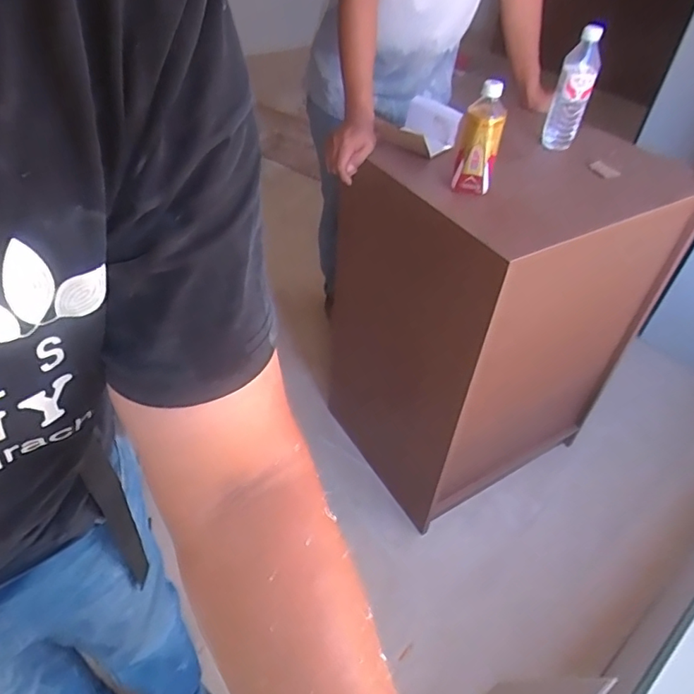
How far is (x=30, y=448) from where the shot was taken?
11.94 inches

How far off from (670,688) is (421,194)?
1.149 metres

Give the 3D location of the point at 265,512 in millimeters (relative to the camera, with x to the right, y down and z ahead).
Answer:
(-46, 93, 296)

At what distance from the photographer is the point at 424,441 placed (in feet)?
4.412

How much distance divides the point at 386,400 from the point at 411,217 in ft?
1.768

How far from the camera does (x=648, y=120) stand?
2091 millimetres

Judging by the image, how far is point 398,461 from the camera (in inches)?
58.55

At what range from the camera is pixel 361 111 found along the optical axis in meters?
1.063

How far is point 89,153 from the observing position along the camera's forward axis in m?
0.204

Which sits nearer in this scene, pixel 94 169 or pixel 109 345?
pixel 94 169

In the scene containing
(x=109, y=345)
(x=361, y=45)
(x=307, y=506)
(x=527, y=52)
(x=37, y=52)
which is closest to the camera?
(x=37, y=52)

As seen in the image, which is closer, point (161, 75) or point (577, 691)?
point (161, 75)

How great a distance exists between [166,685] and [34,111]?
41.19 inches

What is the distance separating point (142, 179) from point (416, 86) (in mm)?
1333

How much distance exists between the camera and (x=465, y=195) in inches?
38.36

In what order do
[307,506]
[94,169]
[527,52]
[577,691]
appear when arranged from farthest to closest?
[577,691], [527,52], [307,506], [94,169]

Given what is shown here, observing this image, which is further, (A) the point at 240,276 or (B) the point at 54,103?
(A) the point at 240,276

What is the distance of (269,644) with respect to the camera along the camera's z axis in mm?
269

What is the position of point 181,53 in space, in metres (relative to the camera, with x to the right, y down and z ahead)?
(-0.066, -0.118, 0.211)

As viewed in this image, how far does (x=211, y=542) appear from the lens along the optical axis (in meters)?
0.294

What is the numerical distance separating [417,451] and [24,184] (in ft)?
4.155

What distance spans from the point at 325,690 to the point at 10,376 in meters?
0.213

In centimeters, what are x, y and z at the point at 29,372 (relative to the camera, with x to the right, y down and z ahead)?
(-15.3, 1.2, 25.5)
